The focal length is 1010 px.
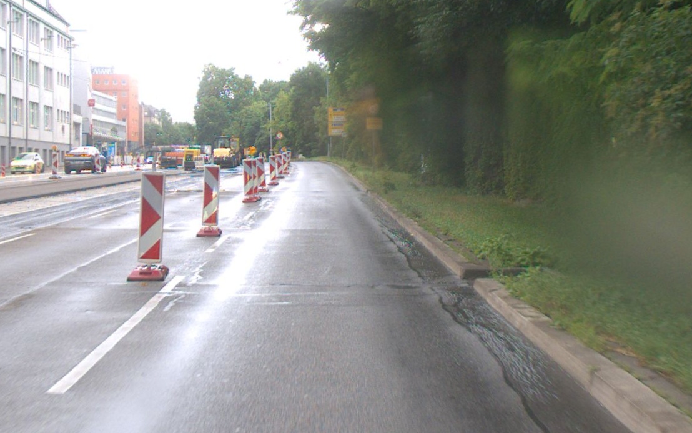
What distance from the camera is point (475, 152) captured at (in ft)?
103

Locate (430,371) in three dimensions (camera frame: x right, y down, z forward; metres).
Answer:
(0.61, 1.06, 7.38)

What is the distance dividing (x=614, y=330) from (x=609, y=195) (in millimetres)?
10085

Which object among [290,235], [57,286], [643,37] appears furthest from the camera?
[290,235]

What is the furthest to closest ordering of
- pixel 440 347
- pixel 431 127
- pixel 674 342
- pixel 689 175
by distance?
pixel 431 127 > pixel 689 175 > pixel 440 347 > pixel 674 342

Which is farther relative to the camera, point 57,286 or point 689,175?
point 57,286

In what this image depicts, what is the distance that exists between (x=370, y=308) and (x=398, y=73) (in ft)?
100

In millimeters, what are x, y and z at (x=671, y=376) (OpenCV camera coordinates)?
(2104, 982, 6587)

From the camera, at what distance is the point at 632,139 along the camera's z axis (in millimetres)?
10297

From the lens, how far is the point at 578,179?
832 inches

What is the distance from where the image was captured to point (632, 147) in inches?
410

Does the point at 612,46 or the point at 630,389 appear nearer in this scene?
the point at 630,389

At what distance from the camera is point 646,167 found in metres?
10.4

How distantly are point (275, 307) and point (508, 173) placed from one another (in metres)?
18.5

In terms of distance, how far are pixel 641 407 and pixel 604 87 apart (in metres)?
7.11

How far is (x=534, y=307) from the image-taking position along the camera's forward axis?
9374mm

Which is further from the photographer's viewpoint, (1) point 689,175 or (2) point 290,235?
(2) point 290,235

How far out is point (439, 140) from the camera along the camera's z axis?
33.1 m

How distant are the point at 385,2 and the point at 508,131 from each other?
524 cm

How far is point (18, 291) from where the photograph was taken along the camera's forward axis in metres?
11.3

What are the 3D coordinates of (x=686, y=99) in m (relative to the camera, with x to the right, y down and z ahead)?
(3.27, -1.07, 9.64)

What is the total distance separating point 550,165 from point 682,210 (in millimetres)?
13013

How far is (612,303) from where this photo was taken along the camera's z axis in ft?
28.7
